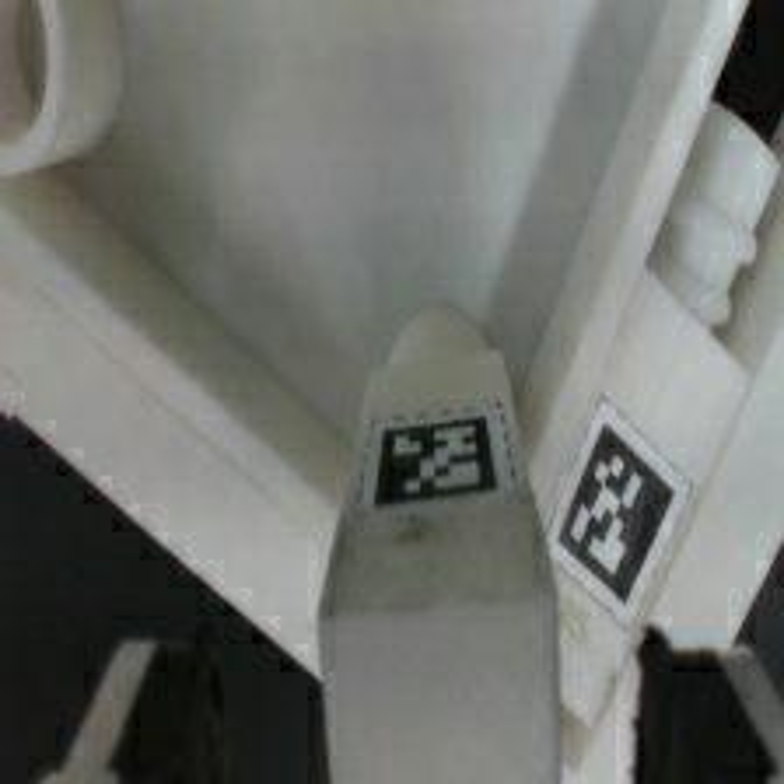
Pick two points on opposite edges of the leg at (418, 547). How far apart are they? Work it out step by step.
Actual size ~ 2.9 cm
Opposite edges: (337, 547), (544, 547)
Size in pixels = 544 - 337 = 207 px
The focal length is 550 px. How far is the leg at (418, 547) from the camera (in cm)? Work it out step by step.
Depth = focal length * actual size / size in pixels = 550 * 2.9 / 207 = 7.7 cm
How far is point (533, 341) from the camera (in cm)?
15.3
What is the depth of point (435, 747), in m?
0.071
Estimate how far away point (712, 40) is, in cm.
11.3
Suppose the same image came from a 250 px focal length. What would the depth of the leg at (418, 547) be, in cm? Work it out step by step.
Depth = focal length * actual size / size in pixels = 250 * 2.9 / 207 = 3.5 cm
